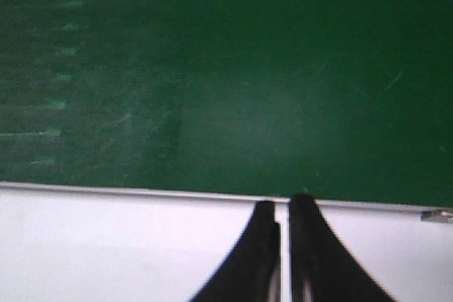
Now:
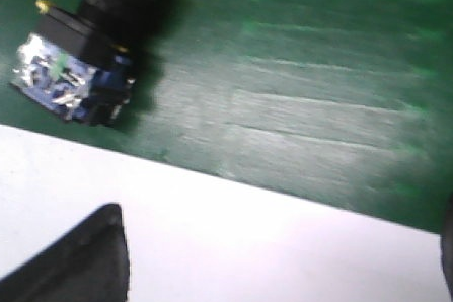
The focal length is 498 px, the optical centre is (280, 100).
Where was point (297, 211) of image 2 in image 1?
[133, 217]
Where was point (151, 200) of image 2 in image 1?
[3, 231]
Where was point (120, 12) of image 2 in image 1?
out of view
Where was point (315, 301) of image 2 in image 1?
[153, 289]
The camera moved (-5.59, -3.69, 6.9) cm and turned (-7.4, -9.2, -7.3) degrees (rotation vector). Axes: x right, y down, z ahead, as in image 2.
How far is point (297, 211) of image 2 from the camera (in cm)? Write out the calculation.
Match in image 1: (133, 217)
Lens distortion: small
Without the rotation = (133, 217) rotated by (7.4, 9.2, 7.3) degrees = (210, 134)
Parallax in x = 210 - 297 = -87 px
Pixels from centre = 210 - 280 = -70 px
Depth = (focal length · move right - pixels from centre · move ahead) / parallax = (498 · (-5.59) - (-70) · 6.9) / (-87) = (-2783.82 - (-483)) / (-87) = -2300.82 / (-87) = 26.4 cm
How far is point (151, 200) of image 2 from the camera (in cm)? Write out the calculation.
Match in image 1: (3, 231)
Lens distortion: small
Without the rotation = (3, 231) rotated by (7.4, 9.2, 7.3) degrees = (95, 130)
Parallax in y = 130 - 200 = -70 px
Pixels from centre = 130 - 100 = 30 px
Depth = (focal length · move down - pixels from centre · move ahead) / parallax = (498 · (-3.69) - 30 · 6.9) / (-70) = (-1837.62 - 207) / (-70) = -2044.62 / (-70) = 29.2 cm
